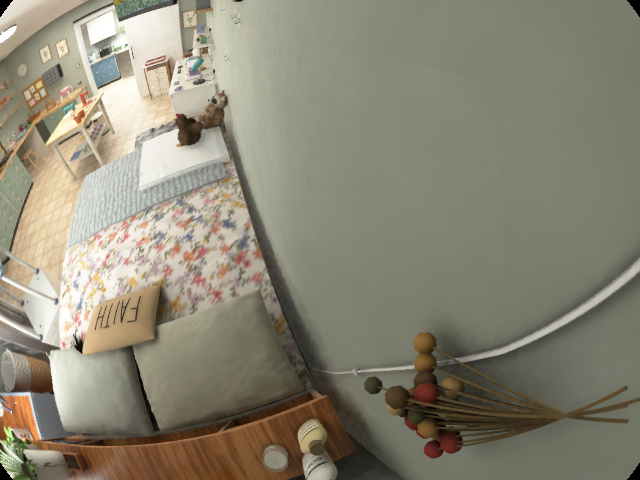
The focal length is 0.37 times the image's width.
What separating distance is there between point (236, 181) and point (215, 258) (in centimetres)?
48.6

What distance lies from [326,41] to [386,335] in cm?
40.3

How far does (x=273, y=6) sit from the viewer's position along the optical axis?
29.4 cm

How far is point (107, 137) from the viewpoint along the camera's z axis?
2423 millimetres

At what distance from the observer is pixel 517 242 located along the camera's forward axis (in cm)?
11.2

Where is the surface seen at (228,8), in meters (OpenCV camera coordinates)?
(-0.436, -1.104, 0.666)

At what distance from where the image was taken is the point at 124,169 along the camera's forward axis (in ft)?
3.933

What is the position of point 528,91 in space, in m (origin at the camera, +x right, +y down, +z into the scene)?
(0.113, -0.080, 0.072)

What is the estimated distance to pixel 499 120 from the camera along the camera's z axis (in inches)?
3.86

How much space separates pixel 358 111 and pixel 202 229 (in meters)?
1.059

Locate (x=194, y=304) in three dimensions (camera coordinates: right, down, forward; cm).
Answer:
(-55.1, 28.3, 90.5)

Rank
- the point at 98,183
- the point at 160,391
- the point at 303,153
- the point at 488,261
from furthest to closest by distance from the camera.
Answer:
the point at 98,183 → the point at 160,391 → the point at 303,153 → the point at 488,261

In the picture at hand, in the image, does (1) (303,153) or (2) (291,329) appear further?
(2) (291,329)

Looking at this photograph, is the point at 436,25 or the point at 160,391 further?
the point at 160,391

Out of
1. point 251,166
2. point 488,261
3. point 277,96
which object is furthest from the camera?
point 251,166

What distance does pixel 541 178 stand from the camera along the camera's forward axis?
3.38 inches

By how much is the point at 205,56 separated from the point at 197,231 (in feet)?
10.756

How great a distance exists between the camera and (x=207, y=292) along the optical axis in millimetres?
940

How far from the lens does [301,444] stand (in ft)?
1.307

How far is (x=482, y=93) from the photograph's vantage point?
0.100 metres

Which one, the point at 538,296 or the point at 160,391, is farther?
the point at 160,391

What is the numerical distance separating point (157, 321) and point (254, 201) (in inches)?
31.65

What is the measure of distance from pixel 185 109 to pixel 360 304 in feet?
9.058
